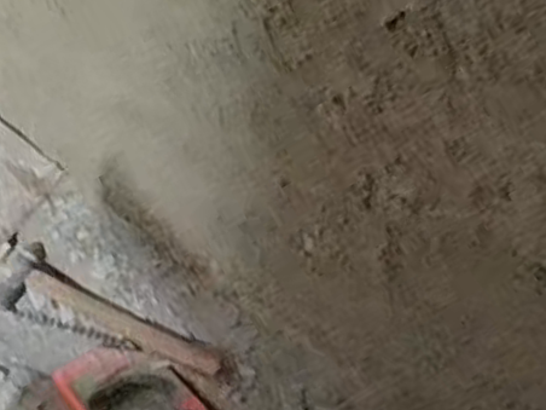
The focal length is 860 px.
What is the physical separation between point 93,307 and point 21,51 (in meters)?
0.31

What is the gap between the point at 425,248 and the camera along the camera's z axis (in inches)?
27.04

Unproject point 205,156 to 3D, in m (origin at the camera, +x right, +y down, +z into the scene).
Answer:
(-0.067, -0.048, 0.836)

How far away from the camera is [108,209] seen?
3.402 ft

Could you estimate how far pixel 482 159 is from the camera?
0.58 m

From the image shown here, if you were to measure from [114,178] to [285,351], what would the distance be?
28.2 cm

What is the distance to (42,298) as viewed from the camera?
3.351 ft

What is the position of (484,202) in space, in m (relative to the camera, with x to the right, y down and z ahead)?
(0.145, -0.003, 0.610)

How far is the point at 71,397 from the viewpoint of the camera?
3.028 ft

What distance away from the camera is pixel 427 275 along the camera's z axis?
706 mm

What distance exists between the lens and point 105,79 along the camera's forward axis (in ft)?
2.88

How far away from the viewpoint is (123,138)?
3.040ft

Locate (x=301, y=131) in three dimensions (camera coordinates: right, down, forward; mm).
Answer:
(21, -61, 706)

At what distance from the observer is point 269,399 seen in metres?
0.93
